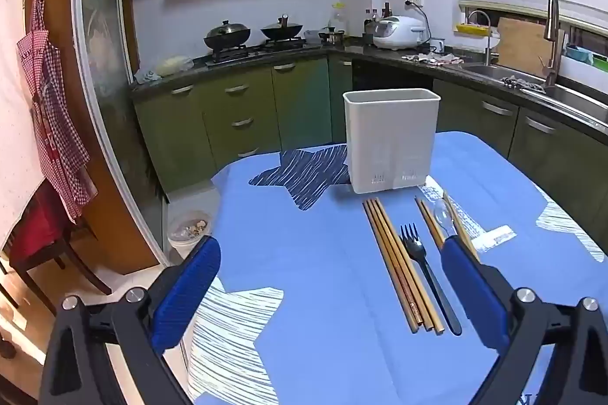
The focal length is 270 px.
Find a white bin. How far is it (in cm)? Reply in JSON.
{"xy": [389, 125], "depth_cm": 38.4}
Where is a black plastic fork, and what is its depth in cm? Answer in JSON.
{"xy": [409, 233], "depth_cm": 35.9}
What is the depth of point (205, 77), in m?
1.372
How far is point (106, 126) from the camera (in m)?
0.813
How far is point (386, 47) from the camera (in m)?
1.480
